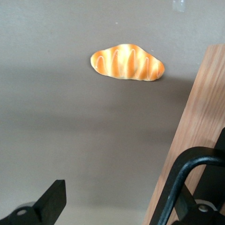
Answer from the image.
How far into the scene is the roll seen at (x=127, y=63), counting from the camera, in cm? 31.5 centimeters
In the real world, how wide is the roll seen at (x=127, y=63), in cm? 6.2 centimeters
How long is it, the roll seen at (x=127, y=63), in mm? 131 millimeters
